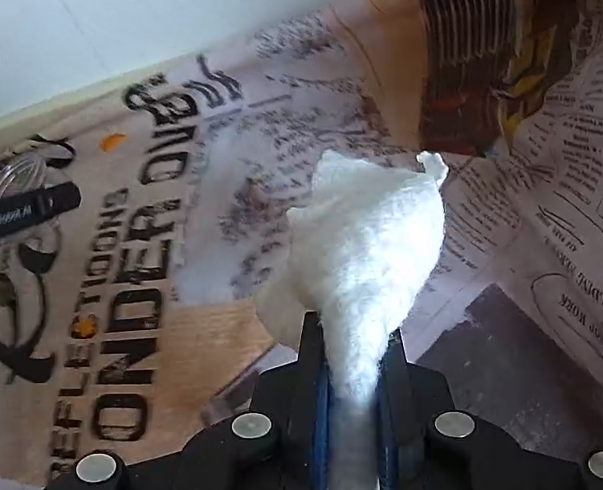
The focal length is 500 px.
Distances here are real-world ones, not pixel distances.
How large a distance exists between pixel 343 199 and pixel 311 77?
0.200 m

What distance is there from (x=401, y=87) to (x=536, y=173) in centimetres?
11.1

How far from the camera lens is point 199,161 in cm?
31.4

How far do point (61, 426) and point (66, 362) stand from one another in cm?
3.9

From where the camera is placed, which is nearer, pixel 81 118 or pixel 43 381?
pixel 43 381

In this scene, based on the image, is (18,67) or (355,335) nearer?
(355,335)

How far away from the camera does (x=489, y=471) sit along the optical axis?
61 mm

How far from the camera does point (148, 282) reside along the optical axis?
27.3 cm

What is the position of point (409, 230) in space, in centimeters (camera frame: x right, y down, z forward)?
(2.7, -0.4, 12.3)

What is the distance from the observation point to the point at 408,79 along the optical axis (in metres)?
0.289

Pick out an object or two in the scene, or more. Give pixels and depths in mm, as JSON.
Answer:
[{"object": "jar", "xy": [19, 175], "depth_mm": 362}, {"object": "white paper towel wad", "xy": [372, 239], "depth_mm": 118}]

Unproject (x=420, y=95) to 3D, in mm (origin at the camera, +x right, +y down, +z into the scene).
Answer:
(71, -90, 281)

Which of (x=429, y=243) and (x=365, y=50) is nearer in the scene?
(x=429, y=243)

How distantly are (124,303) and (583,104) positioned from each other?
26.0cm

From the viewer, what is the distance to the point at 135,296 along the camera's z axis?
27.0 cm

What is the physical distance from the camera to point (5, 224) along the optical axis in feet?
0.664

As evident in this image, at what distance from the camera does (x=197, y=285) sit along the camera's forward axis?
0.262 m

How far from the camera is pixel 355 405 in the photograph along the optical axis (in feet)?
0.321
